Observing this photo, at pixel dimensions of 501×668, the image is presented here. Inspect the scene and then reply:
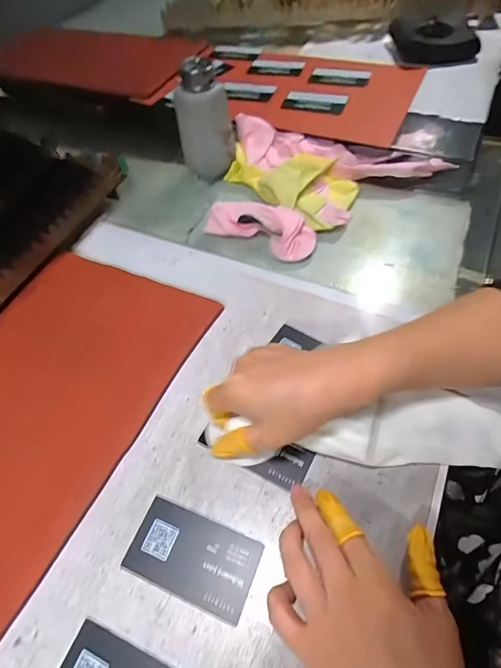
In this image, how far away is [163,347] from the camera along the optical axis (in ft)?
1.32

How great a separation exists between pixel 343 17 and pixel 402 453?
0.75m

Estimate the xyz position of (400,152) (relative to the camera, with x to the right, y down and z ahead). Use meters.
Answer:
(0.187, -0.226, 0.500)

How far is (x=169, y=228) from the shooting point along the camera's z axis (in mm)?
494

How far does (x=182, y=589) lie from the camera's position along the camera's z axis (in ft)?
0.87

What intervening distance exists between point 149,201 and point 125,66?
0.55 m

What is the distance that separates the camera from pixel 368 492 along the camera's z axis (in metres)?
0.29

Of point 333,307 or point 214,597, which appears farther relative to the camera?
point 333,307

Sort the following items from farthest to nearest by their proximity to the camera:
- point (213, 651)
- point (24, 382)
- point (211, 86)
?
point (211, 86) > point (24, 382) > point (213, 651)

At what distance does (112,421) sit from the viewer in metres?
0.40

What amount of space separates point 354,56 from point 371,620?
2.454 ft

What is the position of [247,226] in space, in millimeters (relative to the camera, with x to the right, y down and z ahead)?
(-3, -120, 448)

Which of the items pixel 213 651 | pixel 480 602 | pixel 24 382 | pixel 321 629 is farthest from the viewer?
pixel 24 382

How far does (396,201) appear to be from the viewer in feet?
1.59

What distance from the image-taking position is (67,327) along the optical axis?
398 millimetres

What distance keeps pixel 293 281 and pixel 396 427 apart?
18.2cm

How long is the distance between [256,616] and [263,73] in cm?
72.0

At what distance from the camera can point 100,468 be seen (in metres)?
0.38

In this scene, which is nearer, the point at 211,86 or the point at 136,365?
the point at 136,365

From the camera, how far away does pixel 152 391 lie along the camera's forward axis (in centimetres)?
40.4

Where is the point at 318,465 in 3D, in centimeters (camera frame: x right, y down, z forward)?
(5.2, 9.9, 30.3)

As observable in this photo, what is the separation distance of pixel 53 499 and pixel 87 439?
58mm
